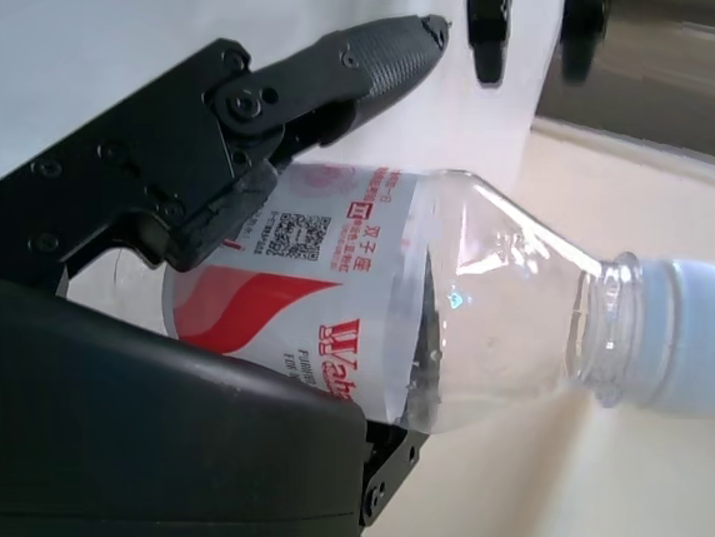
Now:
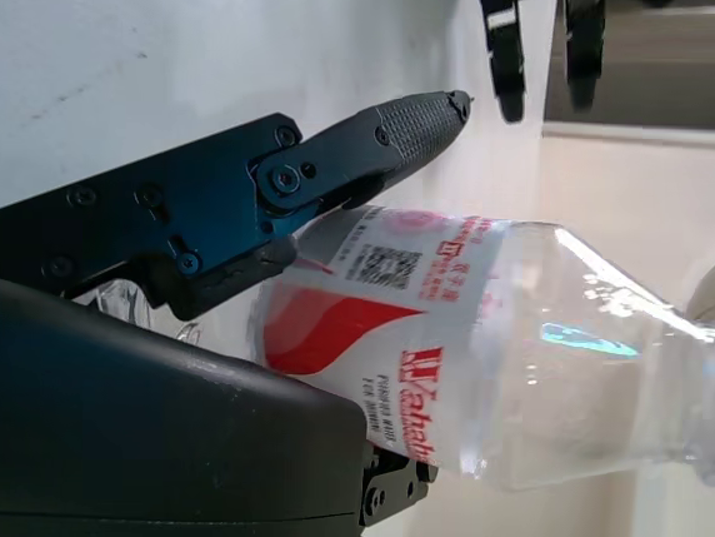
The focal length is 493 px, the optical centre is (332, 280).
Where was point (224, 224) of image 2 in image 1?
moved
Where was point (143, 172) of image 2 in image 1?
on the gripper
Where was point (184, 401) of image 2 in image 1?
on the gripper
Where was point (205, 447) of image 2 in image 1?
on the gripper
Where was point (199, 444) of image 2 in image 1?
on the gripper
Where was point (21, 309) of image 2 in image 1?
on the gripper
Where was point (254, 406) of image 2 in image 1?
on the gripper
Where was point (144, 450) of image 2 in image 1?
on the gripper
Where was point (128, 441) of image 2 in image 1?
on the gripper
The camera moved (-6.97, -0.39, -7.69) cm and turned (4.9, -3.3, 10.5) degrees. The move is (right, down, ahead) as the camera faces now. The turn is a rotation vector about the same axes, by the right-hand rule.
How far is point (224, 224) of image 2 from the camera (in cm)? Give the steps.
Same point in image 1: it moved, so can't triangulate
Depth by eye: about 7.5 cm
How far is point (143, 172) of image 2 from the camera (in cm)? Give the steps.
Same point in image 1: it moves with the camera, so can't triangulate
Depth by eye: about 7.0 cm
